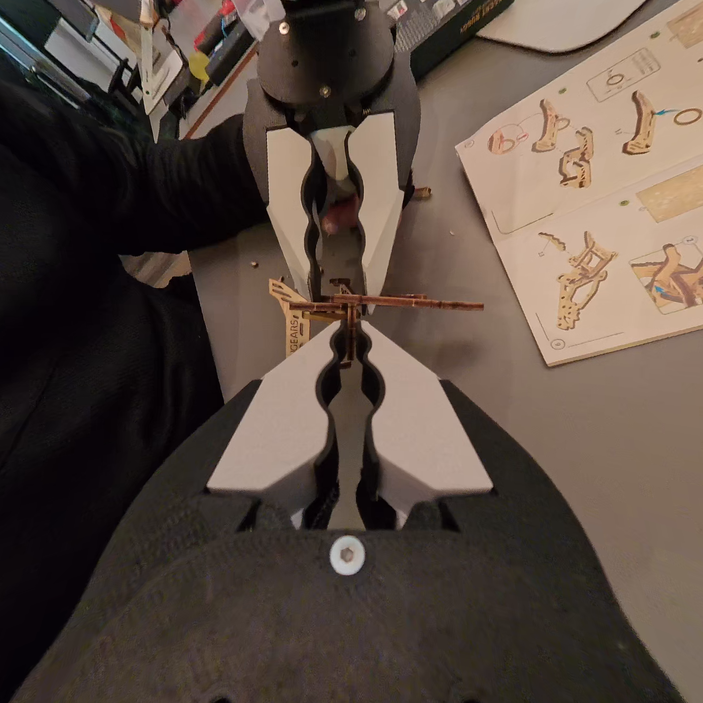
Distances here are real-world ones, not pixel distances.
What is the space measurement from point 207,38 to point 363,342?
908mm

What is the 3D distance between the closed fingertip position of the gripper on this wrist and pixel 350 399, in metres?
0.081

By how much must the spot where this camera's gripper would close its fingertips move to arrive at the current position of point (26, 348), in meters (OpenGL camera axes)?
(-0.213, -0.013, -0.041)

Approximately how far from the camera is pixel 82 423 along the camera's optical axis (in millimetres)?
195

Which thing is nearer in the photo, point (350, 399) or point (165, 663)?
point (165, 663)

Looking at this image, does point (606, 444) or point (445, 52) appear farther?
point (445, 52)

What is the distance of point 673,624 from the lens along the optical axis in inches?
4.43

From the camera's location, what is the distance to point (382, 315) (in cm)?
22.5

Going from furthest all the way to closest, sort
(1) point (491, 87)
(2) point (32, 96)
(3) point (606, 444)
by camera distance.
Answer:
(2) point (32, 96), (1) point (491, 87), (3) point (606, 444)

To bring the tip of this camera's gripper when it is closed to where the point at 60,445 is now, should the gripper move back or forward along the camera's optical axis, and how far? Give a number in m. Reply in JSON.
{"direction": "forward", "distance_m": 0.031}

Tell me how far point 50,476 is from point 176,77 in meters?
1.041

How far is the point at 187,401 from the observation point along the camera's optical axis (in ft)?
0.854

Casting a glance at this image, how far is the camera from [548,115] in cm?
18.4

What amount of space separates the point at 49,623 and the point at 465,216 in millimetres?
383

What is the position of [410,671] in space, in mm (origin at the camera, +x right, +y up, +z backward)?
(8, -42, -38)

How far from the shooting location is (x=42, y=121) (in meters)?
0.258

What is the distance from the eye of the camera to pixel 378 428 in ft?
0.254

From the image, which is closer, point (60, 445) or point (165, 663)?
point (165, 663)

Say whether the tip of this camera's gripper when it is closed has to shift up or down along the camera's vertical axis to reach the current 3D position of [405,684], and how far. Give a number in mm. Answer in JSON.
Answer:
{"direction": "down", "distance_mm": 57}

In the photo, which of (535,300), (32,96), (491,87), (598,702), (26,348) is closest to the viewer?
(598,702)

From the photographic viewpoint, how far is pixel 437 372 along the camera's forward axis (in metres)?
0.190

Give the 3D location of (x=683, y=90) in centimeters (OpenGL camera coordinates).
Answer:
(17.4, 13.7, -15.4)

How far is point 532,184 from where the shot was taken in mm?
185

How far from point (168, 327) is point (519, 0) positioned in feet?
1.369

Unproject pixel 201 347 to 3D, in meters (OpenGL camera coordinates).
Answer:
(-0.162, 0.004, -0.318)

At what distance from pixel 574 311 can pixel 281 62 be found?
204mm

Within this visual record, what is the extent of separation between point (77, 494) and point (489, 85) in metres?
0.421
